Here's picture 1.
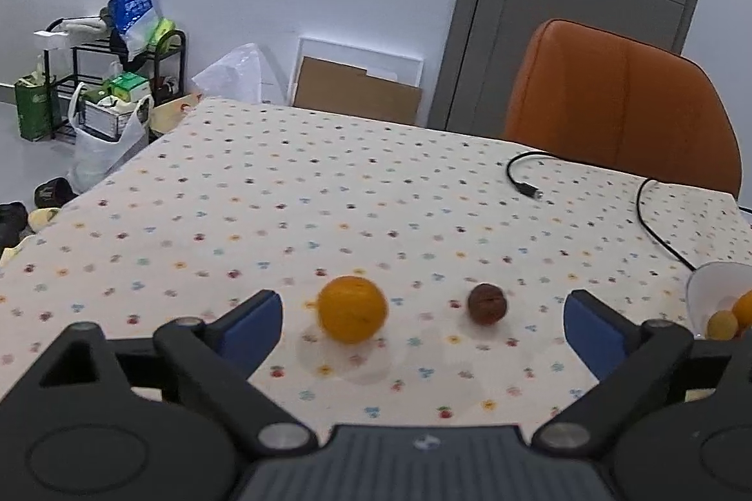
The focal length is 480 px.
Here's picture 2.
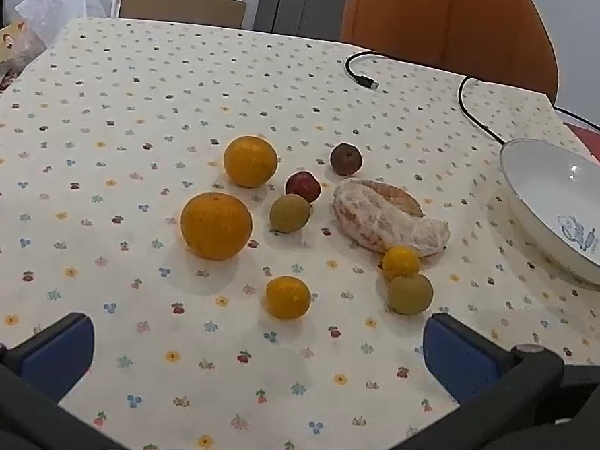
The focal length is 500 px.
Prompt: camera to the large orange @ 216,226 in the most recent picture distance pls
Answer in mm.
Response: 289

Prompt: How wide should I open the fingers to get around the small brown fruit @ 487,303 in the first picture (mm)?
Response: 26

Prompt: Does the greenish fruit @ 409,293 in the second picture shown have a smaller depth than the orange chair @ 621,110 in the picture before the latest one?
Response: Yes

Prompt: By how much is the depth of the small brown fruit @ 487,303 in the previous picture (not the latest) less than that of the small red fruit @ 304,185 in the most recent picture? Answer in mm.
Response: 68

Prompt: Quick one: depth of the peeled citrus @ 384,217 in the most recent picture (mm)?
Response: 341

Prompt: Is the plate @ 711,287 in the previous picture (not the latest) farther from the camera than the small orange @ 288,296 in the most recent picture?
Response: Yes

